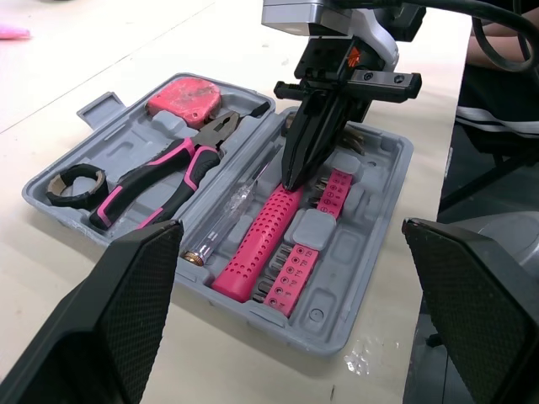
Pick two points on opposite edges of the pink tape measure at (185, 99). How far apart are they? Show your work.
Actual span ~ 5.9 cm
Opposite edges: (158, 91), (216, 109)
Span in pixels = sqrt((216 - 158)**2 + (109 - 91)**2) = 61 px
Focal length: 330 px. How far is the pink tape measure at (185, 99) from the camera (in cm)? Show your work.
Distance from the camera = focal length * actual span / span in pixels = 330 * 5.9 / 61 = 31.9 cm
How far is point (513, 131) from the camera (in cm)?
82.1
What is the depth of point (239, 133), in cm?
28.7
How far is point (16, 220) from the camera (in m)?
0.25
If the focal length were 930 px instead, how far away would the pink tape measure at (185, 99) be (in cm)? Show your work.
Distance from the camera = focal length * actual span / span in pixels = 930 * 5.9 / 61 = 90.0 cm
